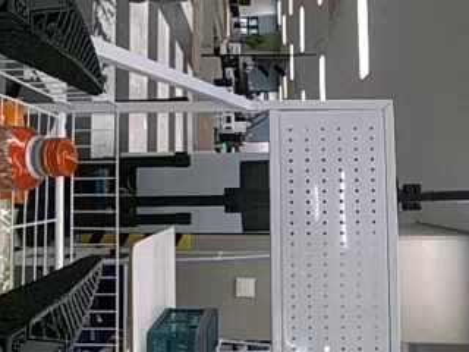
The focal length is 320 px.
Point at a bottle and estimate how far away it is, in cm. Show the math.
Position in the image: (12, 157)
Edges: (20, 128), (20, 189)
Size in the image = 189 - 128 = 61 px
Real size ≈ 5.8 cm
Distance from the camera = focal length * real size / size in the image = 320 * 5.8 / 61 = 30.4 cm
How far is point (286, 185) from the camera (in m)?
0.491
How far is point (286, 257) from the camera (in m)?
0.495
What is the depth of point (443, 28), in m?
2.471
